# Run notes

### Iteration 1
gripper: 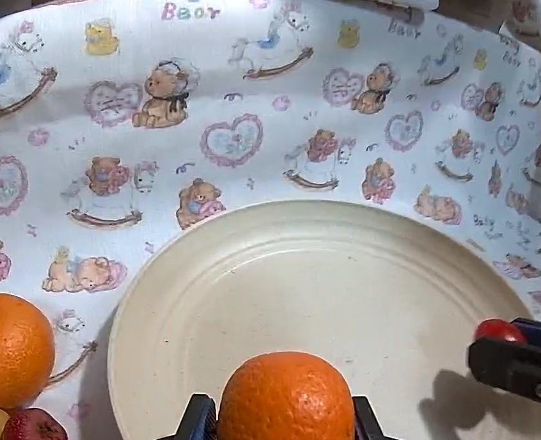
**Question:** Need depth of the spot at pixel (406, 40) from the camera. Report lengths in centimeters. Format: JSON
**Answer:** {"answer_cm": 22.5}

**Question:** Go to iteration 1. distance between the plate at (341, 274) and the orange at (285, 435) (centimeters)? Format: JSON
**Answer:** {"answer_cm": 13.3}


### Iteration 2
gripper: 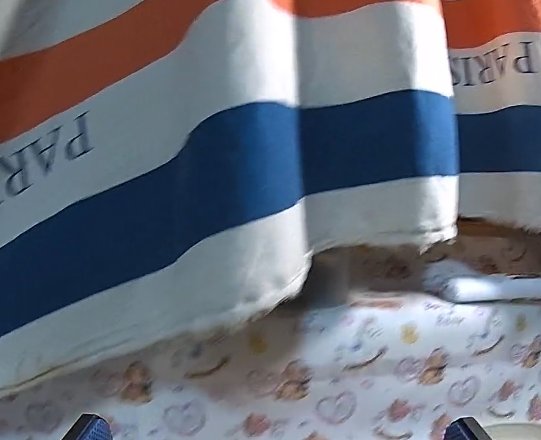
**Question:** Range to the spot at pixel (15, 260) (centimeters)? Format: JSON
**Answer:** {"answer_cm": 24.0}


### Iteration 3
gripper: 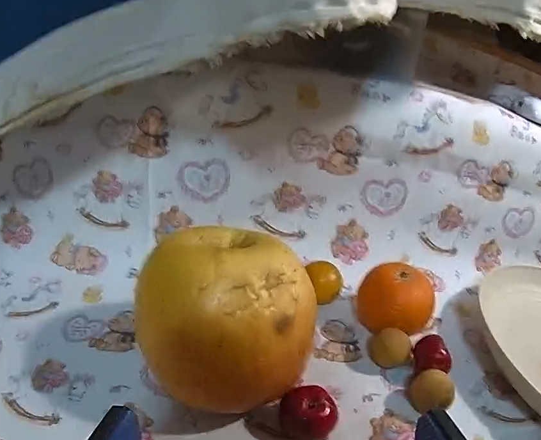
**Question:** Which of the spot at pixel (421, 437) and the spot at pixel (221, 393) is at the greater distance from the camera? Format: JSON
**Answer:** {"answer": "spot at pixel (221, 393)"}

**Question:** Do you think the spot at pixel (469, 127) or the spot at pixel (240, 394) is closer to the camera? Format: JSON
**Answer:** {"answer": "spot at pixel (240, 394)"}

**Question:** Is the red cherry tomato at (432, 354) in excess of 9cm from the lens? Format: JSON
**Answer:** {"answer": true}

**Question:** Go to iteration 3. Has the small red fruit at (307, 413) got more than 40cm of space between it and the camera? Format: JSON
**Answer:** {"answer": false}


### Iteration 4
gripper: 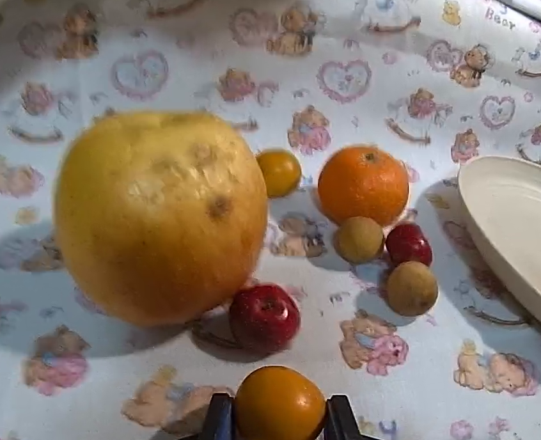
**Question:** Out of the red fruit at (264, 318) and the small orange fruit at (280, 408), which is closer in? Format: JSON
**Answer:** {"answer": "small orange fruit"}

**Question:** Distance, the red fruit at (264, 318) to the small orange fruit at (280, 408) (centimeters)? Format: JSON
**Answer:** {"answer_cm": 4.3}

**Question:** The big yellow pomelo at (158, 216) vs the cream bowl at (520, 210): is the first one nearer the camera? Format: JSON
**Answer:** {"answer": true}


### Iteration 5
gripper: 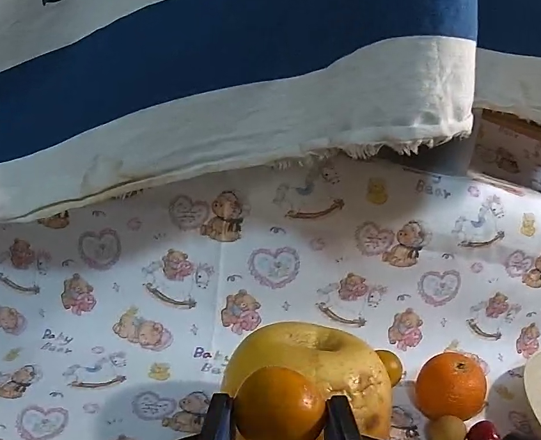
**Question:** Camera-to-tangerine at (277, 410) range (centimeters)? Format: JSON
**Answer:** {"answer_cm": 10.0}

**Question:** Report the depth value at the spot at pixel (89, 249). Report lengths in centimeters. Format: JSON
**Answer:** {"answer_cm": 27.6}

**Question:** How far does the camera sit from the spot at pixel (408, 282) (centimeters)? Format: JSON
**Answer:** {"answer_cm": 28.7}

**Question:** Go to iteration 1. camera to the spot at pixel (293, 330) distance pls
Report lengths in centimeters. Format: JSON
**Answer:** {"answer_cm": 17.3}

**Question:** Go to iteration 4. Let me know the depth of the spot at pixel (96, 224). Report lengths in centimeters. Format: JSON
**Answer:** {"answer_cm": 11.7}

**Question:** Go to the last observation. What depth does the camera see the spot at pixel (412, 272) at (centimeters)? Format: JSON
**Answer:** {"answer_cm": 28.4}

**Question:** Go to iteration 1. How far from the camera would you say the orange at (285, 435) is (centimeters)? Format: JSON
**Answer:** {"answer_cm": 8.0}

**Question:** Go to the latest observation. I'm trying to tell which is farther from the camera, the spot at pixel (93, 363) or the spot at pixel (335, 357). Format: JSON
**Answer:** {"answer": "spot at pixel (93, 363)"}

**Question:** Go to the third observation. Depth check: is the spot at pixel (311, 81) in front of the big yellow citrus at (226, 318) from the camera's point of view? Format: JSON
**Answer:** {"answer": false}

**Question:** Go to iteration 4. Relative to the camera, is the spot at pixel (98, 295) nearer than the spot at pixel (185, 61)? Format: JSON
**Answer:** {"answer": true}

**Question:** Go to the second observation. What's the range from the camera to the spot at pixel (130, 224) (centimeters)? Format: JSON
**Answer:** {"answer_cm": 24.4}

